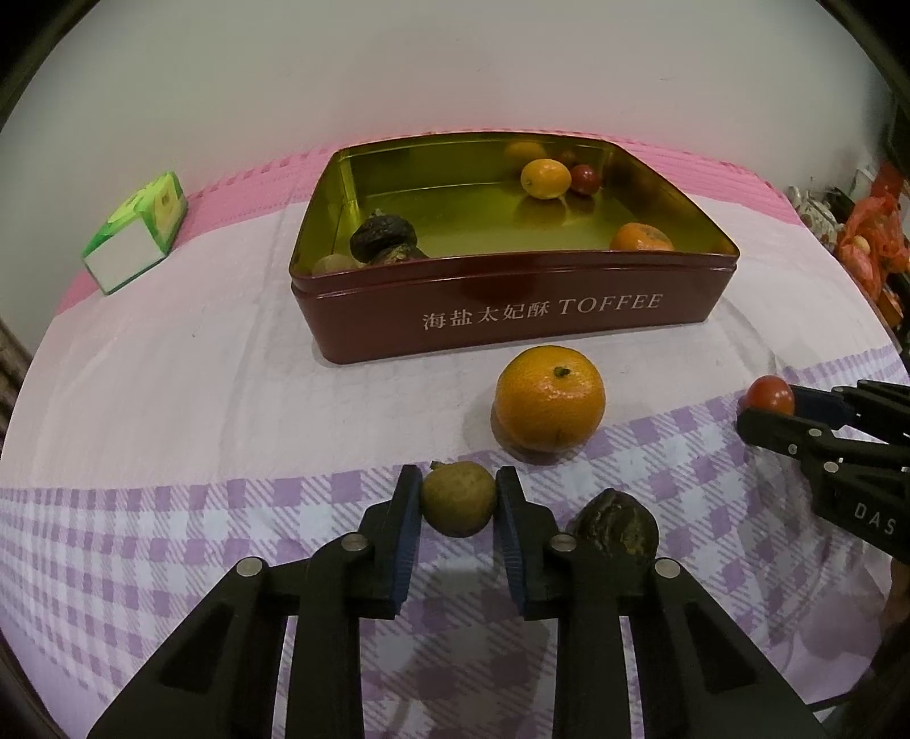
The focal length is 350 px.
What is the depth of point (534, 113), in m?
0.35
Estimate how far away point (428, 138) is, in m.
0.22
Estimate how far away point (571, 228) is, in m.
0.23
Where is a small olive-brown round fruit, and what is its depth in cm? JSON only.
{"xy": [459, 491], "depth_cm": 10.7}
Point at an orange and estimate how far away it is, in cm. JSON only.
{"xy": [551, 398], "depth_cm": 11.4}
